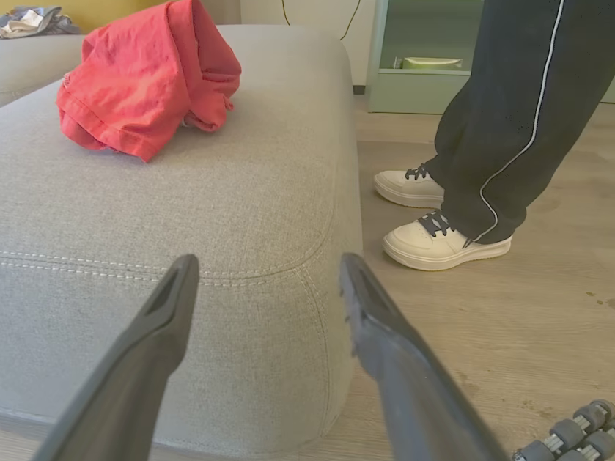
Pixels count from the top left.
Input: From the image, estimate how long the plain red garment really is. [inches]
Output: 7.0
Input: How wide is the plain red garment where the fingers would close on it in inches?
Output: 4.6
